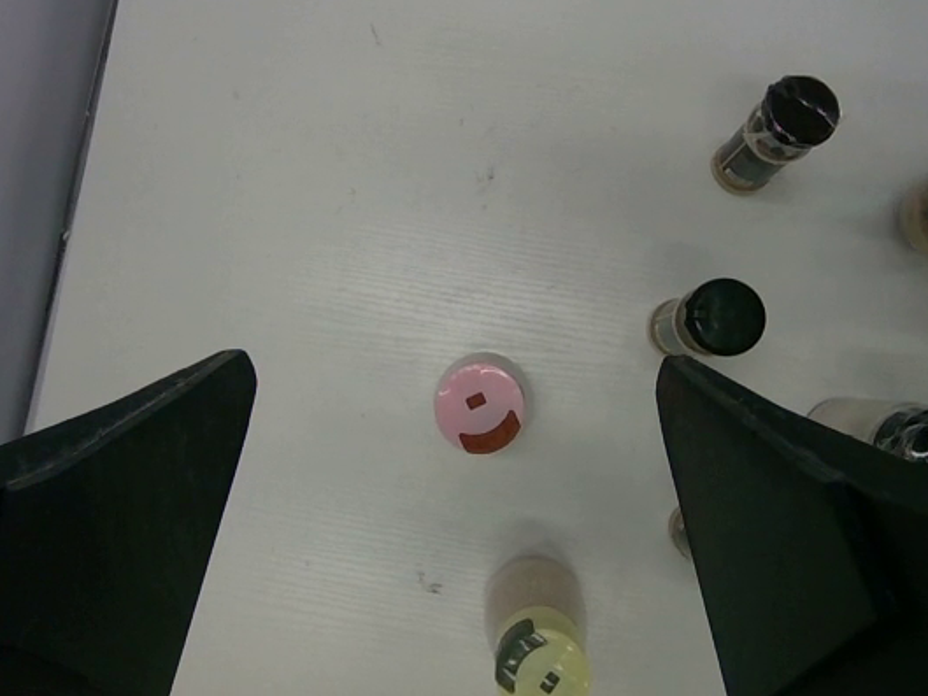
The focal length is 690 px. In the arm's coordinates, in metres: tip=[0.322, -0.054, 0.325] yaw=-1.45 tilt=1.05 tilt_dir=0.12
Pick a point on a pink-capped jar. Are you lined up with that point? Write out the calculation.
Pink-capped jar: at (483, 407)
Spot straight below the gripper: (471, 387)
Gap right in the image ~ 0.006 m
Gap up in the image ~ -0.010 m
Image right, in the arm's axes = (cos(yaw), sin(yaw)) = (cos(-1.45), sin(-1.45)) = (0.121, -0.993)
Image up, in the arm's axes = (-sin(yaw), cos(yaw)) = (0.993, 0.121)
Move = gap right * image right + gap up * image up = 0.006 * (0.121, -0.993) + (-0.010) * (0.993, 0.121) = (-0.009, -0.007) m
New position = tip + move = (0.322, -0.054) + (-0.009, -0.007) = (0.313, -0.061) m
Distance to move = sqrt((-0.009)**2 + (-0.007)**2) = 0.011 m
Lined up (within 0.02 m)? 0.011 < 0.02, so yes
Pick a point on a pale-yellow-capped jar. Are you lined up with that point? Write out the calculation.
Pale-yellow-capped jar: at (541, 667)
Spot straight below the gripper: (471, 387)
Gap right in the image ~ 0.035 m
Gap up in the image ~ -0.135 m
Image right, in the arm's axes = (cos(yaw), sin(yaw)) = (cos(-1.45), sin(-1.45)) = (0.121, -0.993)
Image up, in the arm's axes = (-sin(yaw), cos(yaw)) = (0.993, 0.121)
Move = gap right * image right + gap up * image up = 0.035 * (0.121, -0.993) + (-0.135) * (0.993, 0.121) = (-0.130, -0.051) m
New position = tip + move = (0.322, -0.054) + (-0.130, -0.051) = (0.192, -0.105) m
Distance to move = sqrt((-0.130)**2 + (-0.051)**2) = 0.140 m
Lined up (within 0.02 m)? 0.140 >= 0.02, so no
